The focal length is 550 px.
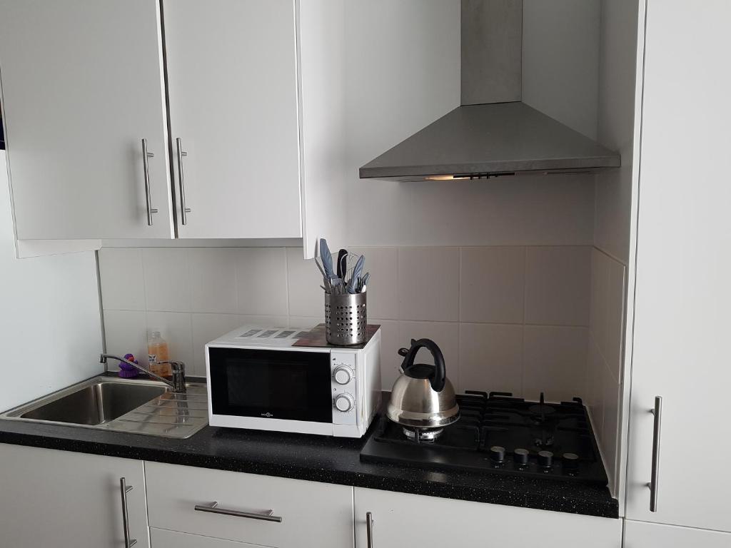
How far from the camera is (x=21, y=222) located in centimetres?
175

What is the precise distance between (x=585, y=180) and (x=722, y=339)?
0.71 meters

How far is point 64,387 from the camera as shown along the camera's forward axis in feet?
6.54

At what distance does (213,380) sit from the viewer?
62.7 inches

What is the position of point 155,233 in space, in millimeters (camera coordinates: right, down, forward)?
(-620, -119, 1609)

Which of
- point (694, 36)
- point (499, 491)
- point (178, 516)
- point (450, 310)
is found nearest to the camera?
point (694, 36)

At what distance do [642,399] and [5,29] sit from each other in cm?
201

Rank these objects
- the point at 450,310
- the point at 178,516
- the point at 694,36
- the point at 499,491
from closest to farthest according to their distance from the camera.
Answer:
the point at 694,36, the point at 499,491, the point at 178,516, the point at 450,310

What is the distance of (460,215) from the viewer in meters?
1.76

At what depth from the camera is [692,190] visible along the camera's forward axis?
1.05 meters

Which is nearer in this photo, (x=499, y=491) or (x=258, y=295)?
(x=499, y=491)

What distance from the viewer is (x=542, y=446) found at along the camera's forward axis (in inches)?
54.9

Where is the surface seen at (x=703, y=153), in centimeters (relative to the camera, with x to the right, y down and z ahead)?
(65, -23, 104)

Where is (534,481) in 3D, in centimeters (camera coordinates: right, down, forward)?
(39, 48, 127)

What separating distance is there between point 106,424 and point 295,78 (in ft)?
3.84

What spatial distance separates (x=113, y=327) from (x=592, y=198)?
72.0 inches

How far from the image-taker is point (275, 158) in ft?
4.96

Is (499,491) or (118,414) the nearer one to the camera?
(499,491)

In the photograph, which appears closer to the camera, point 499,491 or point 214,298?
point 499,491

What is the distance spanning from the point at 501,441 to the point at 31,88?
67.8 inches

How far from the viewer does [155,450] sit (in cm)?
148

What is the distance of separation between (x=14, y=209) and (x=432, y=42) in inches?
56.7

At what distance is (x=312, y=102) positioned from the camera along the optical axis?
5.07ft
